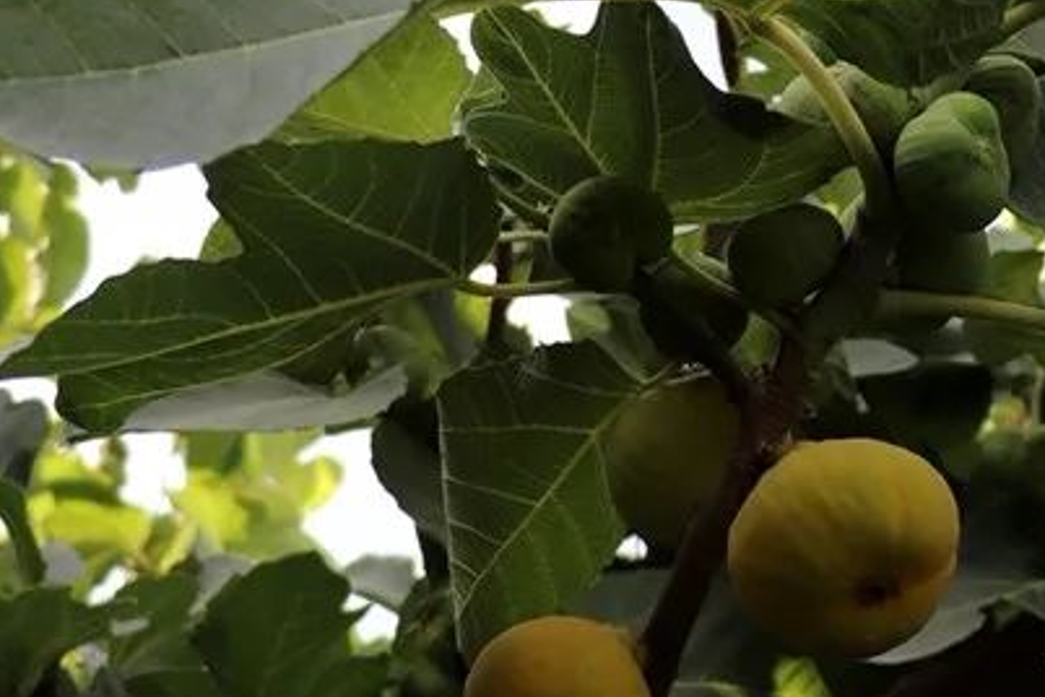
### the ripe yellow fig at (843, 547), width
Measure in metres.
Probably around 0.047 meters.

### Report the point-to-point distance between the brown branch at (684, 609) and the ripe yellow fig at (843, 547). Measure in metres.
The distance is about 0.059 meters.

